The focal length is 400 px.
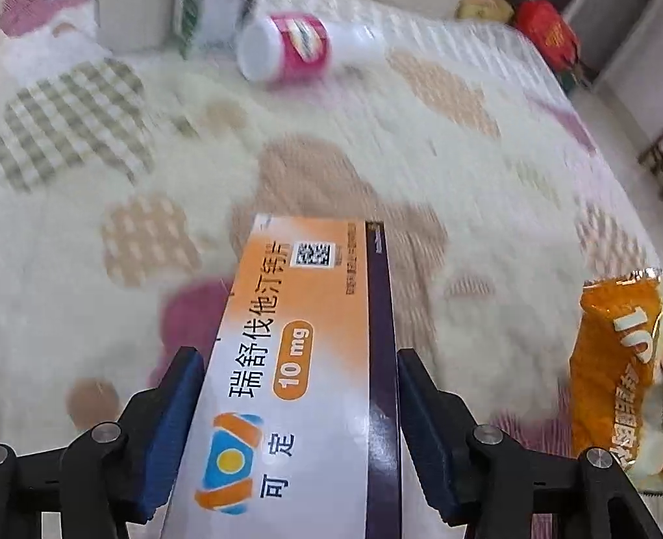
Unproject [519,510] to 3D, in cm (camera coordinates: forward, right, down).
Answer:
(5.8, 3.6, 4.4)

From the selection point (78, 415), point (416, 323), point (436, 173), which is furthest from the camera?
point (436, 173)

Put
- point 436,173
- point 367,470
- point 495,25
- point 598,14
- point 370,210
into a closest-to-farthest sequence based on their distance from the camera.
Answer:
point 367,470 < point 370,210 < point 436,173 < point 495,25 < point 598,14

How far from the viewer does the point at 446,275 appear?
0.675 ft

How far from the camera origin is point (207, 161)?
199 mm

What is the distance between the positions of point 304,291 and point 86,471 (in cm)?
7.9

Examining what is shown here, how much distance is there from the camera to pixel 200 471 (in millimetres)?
89

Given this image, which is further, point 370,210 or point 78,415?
point 370,210

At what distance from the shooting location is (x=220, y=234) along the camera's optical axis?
18.0 cm

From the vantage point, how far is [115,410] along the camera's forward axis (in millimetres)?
126

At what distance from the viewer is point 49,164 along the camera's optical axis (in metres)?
0.17

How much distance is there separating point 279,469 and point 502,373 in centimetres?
13.7

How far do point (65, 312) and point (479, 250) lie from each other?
0.22 m

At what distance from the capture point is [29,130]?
172mm

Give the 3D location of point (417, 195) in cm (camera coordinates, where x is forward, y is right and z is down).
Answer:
(23.1, 5.2, -4.4)

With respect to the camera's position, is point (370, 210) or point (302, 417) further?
point (370, 210)

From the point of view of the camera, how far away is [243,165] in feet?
0.67

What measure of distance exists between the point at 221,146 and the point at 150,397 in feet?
0.51

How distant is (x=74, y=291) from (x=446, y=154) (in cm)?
24.4

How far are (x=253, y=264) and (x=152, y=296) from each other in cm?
5.9

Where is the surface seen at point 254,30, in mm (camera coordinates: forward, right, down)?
(220, -46, -153)

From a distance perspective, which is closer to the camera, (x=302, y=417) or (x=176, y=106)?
(x=302, y=417)

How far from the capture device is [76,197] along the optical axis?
0.16 meters
